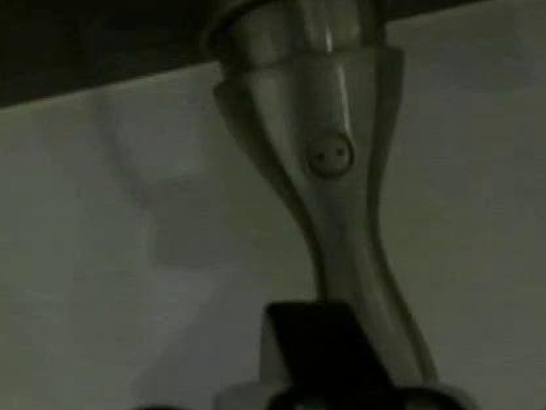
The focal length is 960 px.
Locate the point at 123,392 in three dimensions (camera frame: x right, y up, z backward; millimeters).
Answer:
(-57, -72, -359)

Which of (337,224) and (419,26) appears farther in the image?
(419,26)

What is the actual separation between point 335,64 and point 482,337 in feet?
0.544

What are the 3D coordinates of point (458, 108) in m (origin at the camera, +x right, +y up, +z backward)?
(0.066, 0.035, -0.368)

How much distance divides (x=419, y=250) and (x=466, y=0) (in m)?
0.092

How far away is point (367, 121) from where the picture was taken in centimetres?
23.9

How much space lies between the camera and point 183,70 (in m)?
0.363

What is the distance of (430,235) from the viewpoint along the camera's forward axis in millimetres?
366

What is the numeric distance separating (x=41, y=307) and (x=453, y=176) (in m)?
0.162

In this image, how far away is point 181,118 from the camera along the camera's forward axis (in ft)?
1.190

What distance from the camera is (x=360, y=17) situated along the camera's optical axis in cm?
24.2

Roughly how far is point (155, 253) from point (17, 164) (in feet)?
0.206

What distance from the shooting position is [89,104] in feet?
1.185

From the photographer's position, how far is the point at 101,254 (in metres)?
0.360

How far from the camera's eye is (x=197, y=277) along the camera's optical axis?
1.187 feet

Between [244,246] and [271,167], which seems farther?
[244,246]

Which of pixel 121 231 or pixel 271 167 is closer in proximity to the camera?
pixel 271 167

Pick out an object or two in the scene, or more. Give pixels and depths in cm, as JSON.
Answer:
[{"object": "lever", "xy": [338, 193], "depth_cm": 23.6}]
